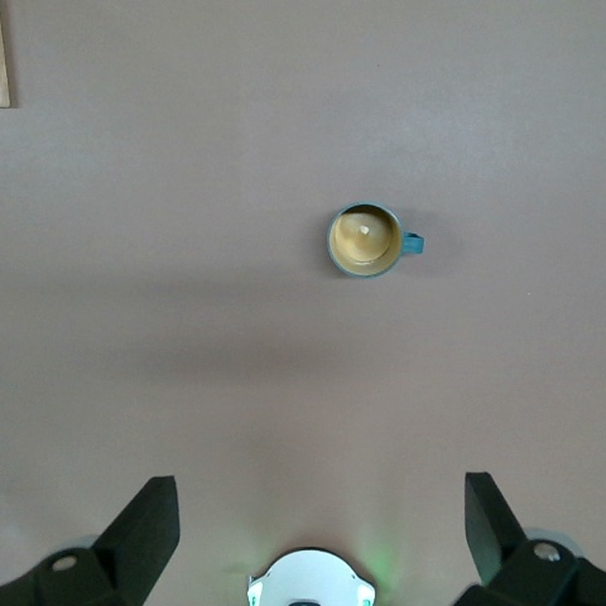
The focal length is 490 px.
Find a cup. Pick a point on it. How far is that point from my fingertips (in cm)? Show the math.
Where the fingertips would meet: at (321, 482), depth ≈ 16.4 cm
Cup: at (369, 239), depth ≈ 61.3 cm
Ahead = object depth - fingertip depth = 61.3 - 16.4 = 44.9 cm
Right of the fingertips ≈ 3.0 cm
Down from the fingertips ≈ -14.2 cm
Distance = √(ahead² + right² + down²) = √(44.9² + 3.0² + (-14.2)²) = 47.2 cm
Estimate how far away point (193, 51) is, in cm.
57.2
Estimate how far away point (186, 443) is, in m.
0.69
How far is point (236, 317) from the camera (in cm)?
64.3
